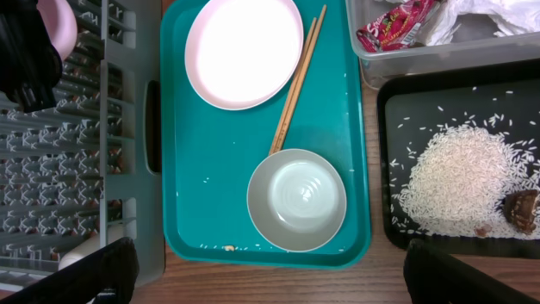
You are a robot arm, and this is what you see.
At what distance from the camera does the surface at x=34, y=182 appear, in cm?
53.3 centimetres
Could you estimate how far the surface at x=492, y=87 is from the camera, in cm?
30.5 centimetres
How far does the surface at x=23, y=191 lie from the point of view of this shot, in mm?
544 millimetres
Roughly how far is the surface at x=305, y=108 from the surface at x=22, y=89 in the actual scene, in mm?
295 millimetres
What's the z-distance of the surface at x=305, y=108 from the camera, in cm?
37.8 centimetres
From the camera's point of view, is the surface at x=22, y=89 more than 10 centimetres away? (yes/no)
yes
